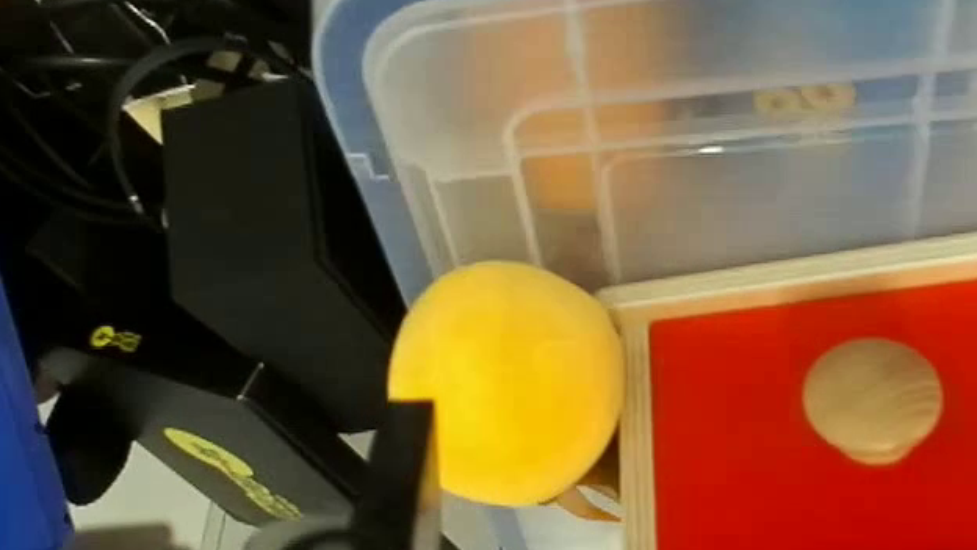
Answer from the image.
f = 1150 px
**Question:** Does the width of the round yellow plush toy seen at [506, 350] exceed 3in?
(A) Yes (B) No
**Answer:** B

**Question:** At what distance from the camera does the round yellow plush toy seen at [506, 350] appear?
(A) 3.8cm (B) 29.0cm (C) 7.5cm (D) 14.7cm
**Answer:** B

